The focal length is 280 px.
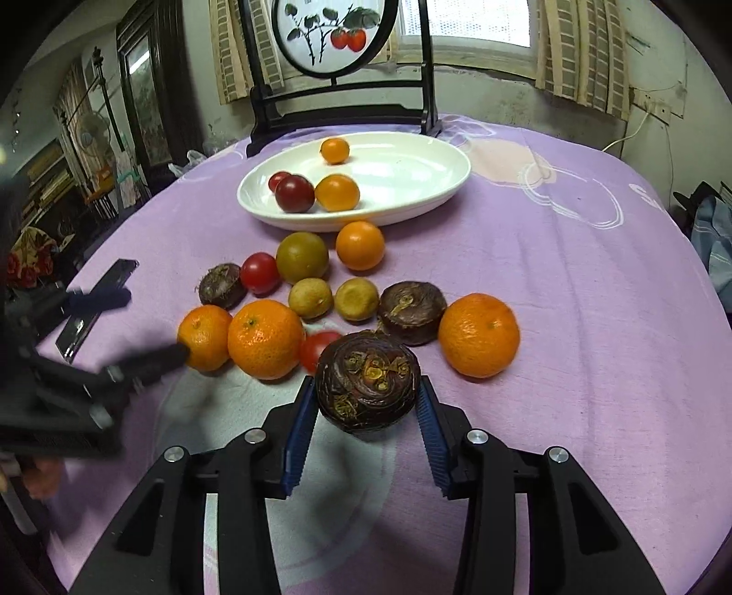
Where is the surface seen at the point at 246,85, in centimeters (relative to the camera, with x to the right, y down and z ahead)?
(-48.2, -90.7, 77.4)

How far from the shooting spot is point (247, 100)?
0.998m

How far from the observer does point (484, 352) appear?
0.126 meters

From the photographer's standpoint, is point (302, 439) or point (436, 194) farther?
point (436, 194)

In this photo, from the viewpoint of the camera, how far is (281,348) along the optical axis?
5.47 inches

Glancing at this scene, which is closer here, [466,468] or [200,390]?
[466,468]

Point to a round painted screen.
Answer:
(336, 40)

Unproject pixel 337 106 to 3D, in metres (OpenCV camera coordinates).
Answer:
(-0.055, -0.379, 0.417)

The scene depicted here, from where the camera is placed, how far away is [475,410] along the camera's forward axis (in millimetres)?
131

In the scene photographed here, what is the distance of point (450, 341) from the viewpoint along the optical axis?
0.136 m

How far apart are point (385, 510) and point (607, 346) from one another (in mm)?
170

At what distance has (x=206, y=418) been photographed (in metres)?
0.141

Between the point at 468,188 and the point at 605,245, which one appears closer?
the point at 605,245

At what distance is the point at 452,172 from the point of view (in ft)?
0.894

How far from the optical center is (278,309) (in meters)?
0.147

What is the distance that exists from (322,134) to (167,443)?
0.534 metres

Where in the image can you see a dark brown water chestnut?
[368,380]

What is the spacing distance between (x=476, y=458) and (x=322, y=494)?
3.25 inches

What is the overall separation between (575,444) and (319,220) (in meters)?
0.222
